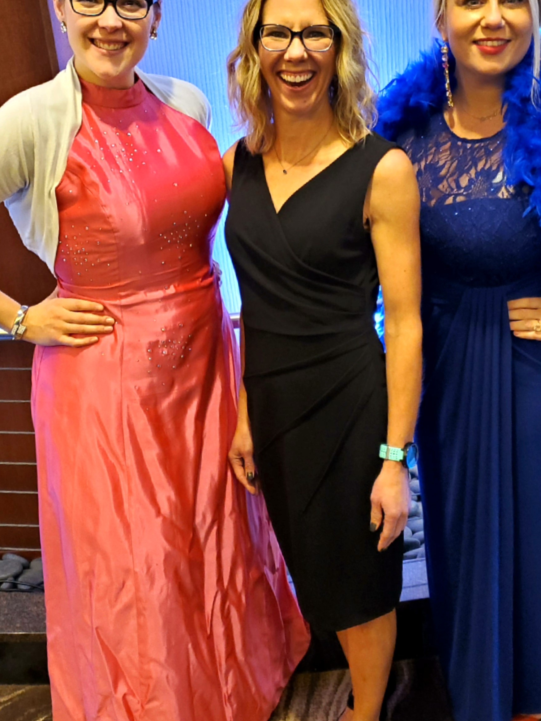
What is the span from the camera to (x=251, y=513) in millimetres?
1743

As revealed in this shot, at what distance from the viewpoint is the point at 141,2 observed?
141cm

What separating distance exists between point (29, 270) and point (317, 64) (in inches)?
50.8

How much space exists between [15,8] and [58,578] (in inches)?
55.4

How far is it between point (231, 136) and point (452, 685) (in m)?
1.62

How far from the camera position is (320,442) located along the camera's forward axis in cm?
148

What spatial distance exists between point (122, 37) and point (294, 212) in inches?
16.6

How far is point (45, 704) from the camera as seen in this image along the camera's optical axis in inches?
83.0

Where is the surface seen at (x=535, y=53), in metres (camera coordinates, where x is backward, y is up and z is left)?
(-1.39, 0.53, -0.46)

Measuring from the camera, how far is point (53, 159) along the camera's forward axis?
1444 mm

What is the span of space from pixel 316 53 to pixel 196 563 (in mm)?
987

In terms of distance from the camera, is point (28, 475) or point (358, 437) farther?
point (28, 475)

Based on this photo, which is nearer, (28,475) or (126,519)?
(126,519)

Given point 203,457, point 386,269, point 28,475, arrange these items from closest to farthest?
point 386,269 < point 203,457 < point 28,475

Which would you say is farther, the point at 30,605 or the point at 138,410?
the point at 30,605

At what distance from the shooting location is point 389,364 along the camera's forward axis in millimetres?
1427

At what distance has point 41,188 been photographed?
1.46m

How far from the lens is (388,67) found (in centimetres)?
239

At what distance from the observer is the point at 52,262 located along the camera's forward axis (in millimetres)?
1550

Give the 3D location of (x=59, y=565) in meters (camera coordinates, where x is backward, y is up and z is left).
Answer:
(-1.69, -0.42, 0.43)

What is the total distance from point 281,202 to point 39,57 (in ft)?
3.52

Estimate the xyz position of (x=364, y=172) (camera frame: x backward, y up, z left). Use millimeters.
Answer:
(-1347, 311, -156)

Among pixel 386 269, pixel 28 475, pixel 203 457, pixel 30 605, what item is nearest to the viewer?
pixel 386 269
